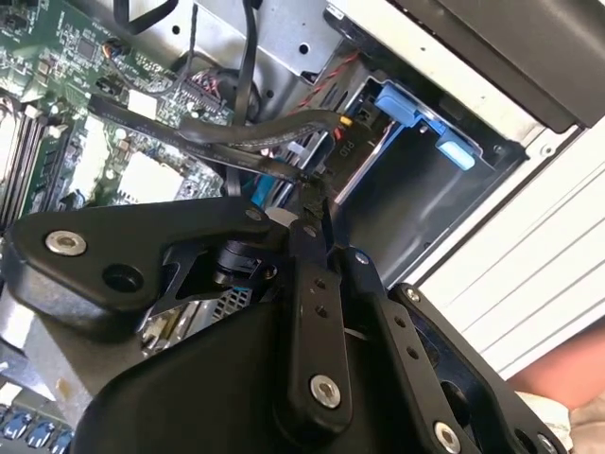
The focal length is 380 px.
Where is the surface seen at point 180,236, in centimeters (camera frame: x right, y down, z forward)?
(-2.8, 0.2, 8.7)

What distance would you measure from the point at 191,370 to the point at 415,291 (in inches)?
3.07

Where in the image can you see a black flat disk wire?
(218, 142)

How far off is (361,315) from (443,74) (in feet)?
0.290

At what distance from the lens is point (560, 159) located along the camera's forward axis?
309 mm

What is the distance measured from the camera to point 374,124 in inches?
6.17

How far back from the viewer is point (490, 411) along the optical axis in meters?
0.085

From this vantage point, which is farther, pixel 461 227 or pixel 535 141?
pixel 461 227

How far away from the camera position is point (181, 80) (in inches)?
11.00

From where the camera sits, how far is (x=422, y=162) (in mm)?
231

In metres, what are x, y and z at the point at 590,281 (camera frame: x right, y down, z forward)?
(0.285, 0.054, 0.365)

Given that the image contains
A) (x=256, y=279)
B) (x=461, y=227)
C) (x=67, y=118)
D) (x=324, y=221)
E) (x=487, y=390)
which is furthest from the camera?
(x=67, y=118)

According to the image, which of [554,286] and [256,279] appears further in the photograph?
[554,286]

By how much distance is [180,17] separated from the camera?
0.271 metres

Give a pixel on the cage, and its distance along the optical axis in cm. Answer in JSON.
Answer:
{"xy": [426, 194], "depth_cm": 20.8}

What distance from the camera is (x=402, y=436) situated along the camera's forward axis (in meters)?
0.066

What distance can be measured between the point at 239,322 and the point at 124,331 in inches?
0.90

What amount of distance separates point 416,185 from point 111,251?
0.608 feet

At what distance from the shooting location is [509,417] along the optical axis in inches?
3.22
